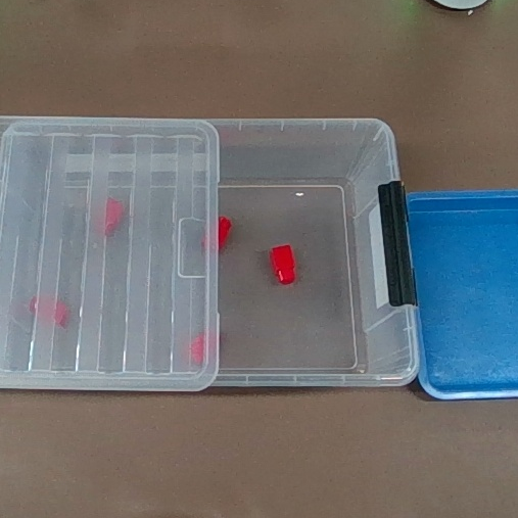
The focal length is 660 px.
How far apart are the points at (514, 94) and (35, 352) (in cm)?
97.6
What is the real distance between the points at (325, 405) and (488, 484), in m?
0.262
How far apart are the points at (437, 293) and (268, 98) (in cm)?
45.6
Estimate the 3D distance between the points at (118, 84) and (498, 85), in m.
0.711
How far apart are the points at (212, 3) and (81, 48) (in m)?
0.270
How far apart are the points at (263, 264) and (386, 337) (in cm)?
23.0
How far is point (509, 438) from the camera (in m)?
1.013
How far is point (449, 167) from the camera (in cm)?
117.4
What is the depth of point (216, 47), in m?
1.254
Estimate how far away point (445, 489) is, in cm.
98.9
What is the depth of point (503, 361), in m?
1.053
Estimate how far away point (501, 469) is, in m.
1.000
